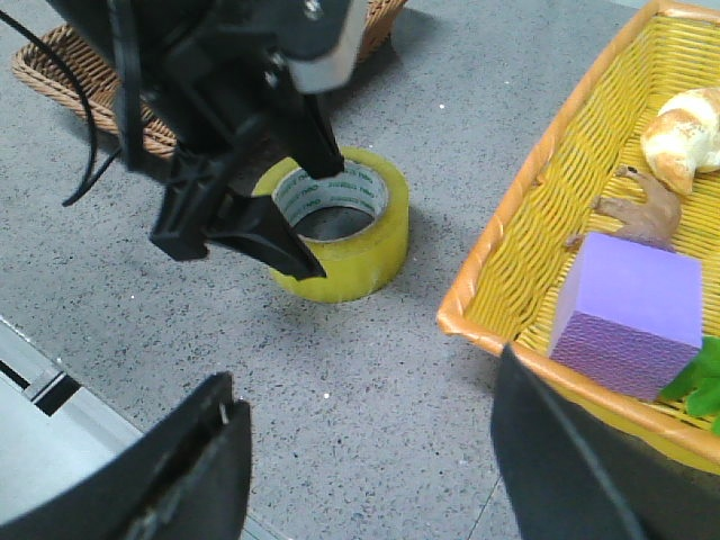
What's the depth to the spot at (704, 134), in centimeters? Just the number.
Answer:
40.0
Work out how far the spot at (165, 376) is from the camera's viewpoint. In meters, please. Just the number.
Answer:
0.356
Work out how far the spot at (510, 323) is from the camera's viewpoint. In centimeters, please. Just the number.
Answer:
33.3
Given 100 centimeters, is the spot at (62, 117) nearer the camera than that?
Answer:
yes
